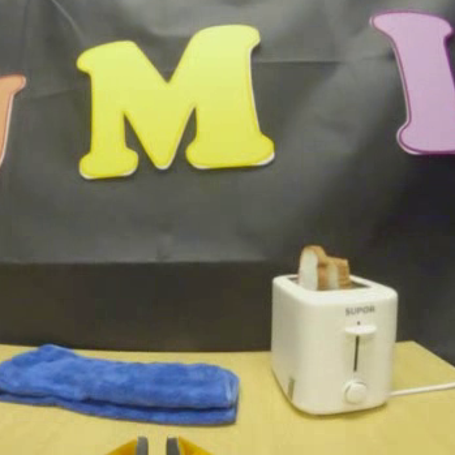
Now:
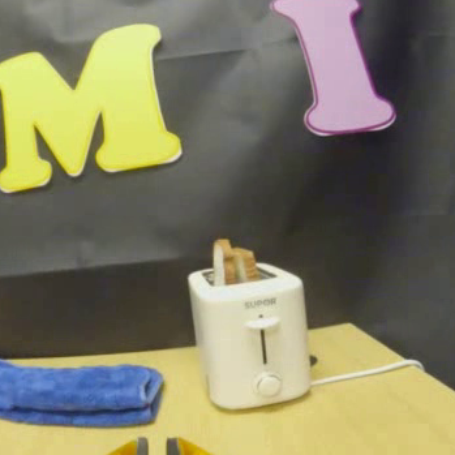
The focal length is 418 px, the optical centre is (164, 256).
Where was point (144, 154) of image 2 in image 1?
[235, 154]
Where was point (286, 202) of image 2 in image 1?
[371, 216]
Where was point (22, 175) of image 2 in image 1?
[106, 163]
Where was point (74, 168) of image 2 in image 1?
[163, 161]
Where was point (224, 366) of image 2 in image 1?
[314, 371]
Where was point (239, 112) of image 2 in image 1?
[333, 122]
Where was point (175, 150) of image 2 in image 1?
[267, 153]
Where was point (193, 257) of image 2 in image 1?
[275, 261]
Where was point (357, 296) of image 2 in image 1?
[426, 315]
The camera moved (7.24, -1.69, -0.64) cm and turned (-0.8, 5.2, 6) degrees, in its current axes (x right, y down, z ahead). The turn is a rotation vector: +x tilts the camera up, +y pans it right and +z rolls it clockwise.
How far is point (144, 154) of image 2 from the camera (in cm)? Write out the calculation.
Same point in image 1: (235, 154)
Lens distortion: too large to triangulate
Estimated depth ≈ 68.2 cm
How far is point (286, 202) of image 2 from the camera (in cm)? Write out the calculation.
Same point in image 1: (371, 216)
Lens distortion: too large to triangulate
Estimated depth ≈ 64.0 cm
